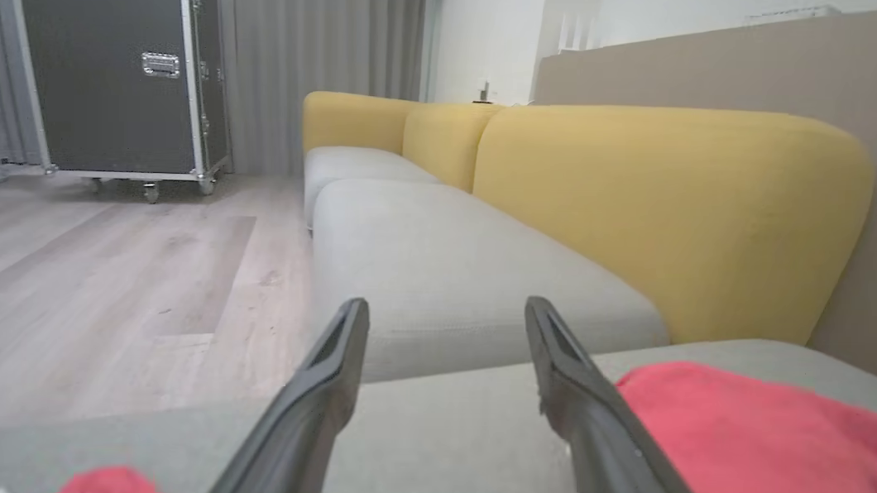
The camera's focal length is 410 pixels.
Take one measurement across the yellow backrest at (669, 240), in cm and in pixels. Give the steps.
Physical size ≈ 43.5 cm
Edge pixels: (666, 324), (676, 109)
Size in pixels = √((676 − 666)² + (324 − 109)²) = 215 px
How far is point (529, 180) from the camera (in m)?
1.23
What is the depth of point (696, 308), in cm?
71.1
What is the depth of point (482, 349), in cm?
56.9
